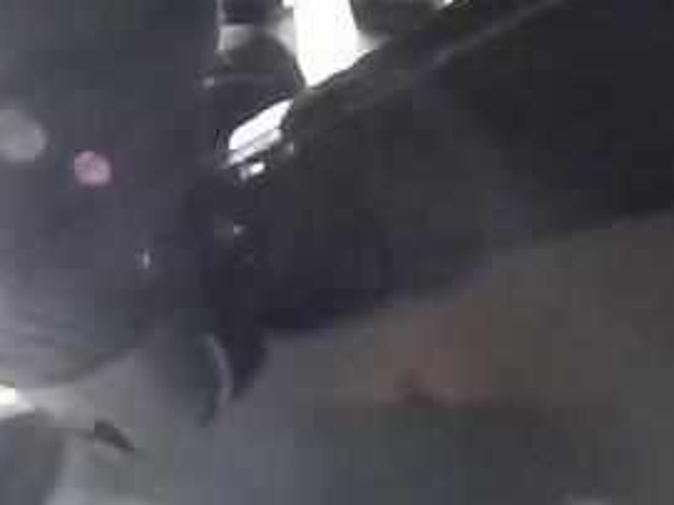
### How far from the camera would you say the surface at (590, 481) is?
About 9.3 centimeters.

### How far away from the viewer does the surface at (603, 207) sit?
About 9.6 centimeters from the camera.

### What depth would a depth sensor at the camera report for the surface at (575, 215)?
I'd estimate 9.8 centimeters.

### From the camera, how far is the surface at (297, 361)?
About 11.3 centimeters from the camera.

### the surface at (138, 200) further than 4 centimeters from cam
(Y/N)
Y

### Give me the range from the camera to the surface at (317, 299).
10.7 centimeters from the camera.

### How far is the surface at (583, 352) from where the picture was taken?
The depth is 9.7 centimeters.

